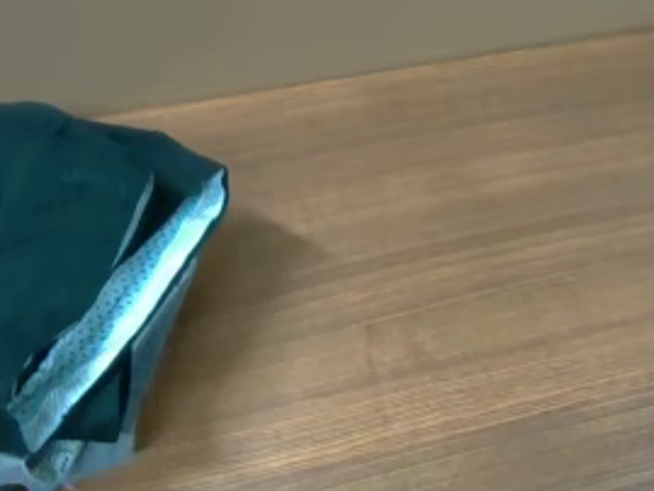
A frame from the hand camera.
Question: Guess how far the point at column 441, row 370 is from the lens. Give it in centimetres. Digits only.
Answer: 57.7

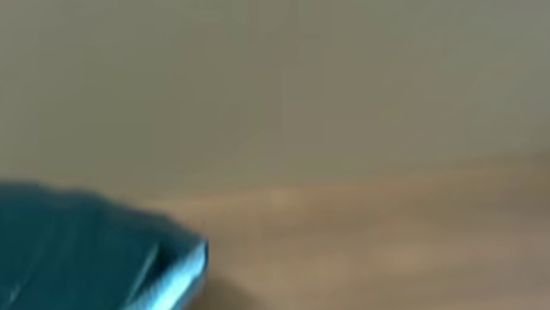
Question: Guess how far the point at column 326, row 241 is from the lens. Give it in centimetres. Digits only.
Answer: 71.5

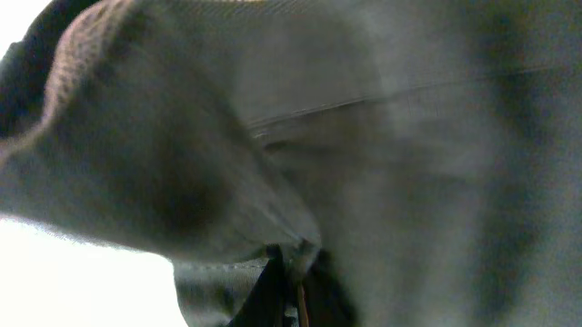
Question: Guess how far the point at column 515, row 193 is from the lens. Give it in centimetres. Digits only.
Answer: 13.5

